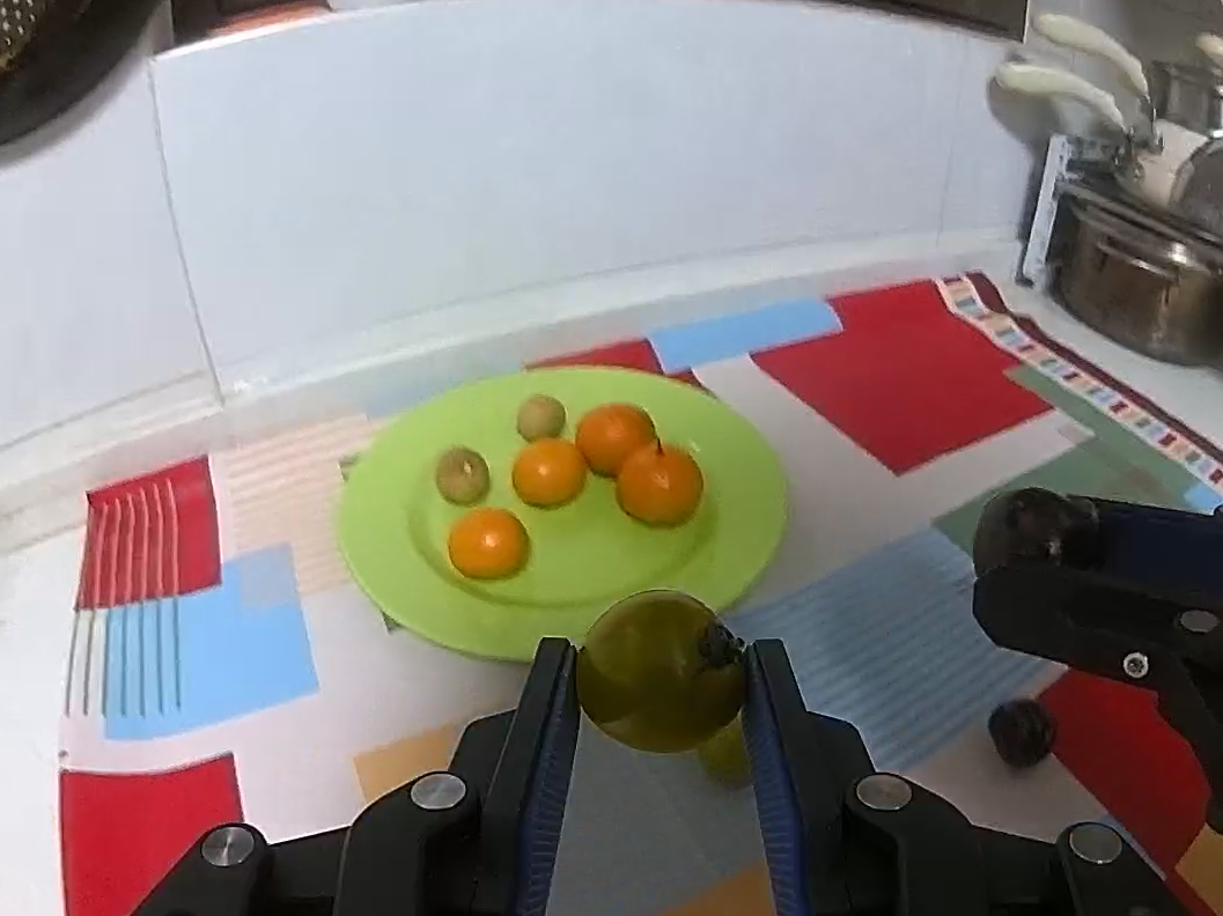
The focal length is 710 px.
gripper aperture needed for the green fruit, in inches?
1.1
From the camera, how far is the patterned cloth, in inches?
10.8
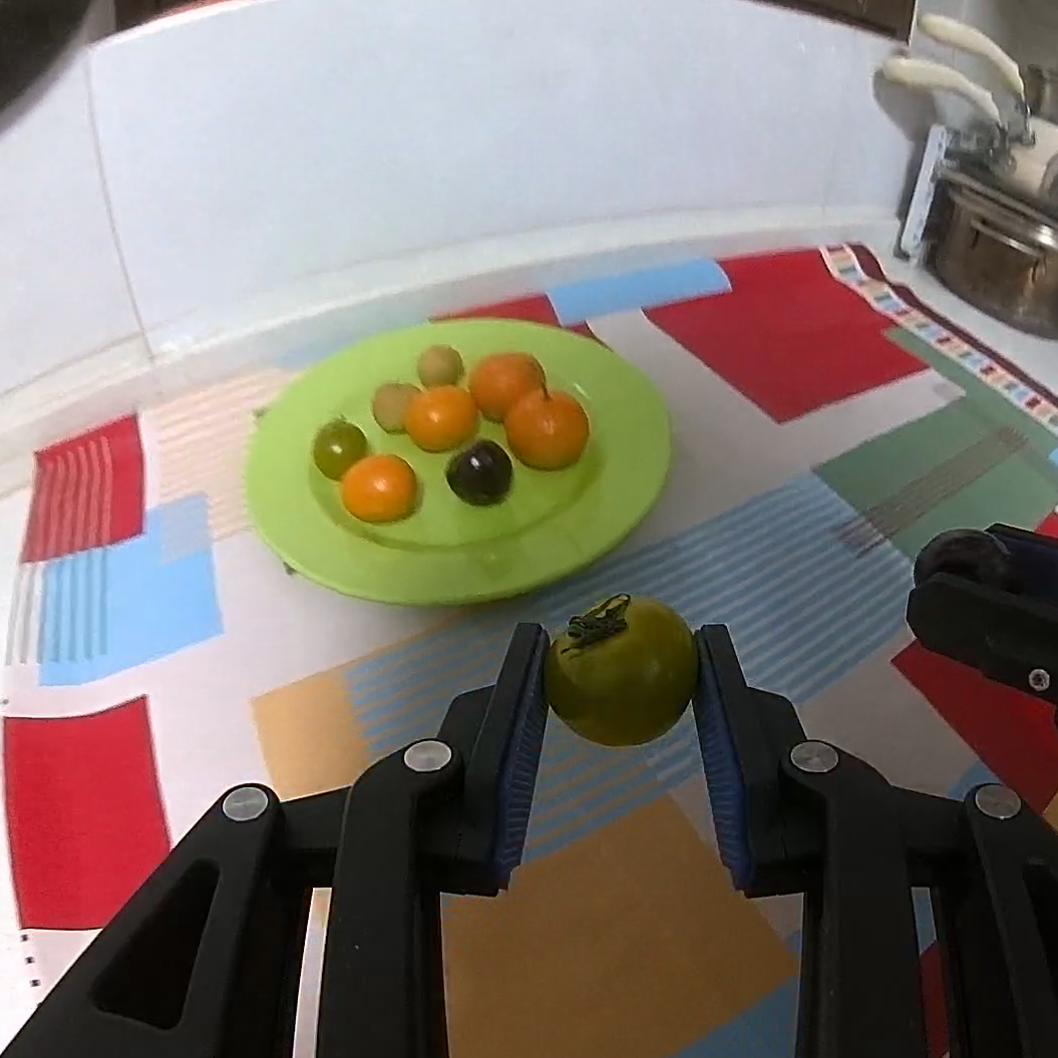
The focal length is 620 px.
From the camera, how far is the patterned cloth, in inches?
16.4
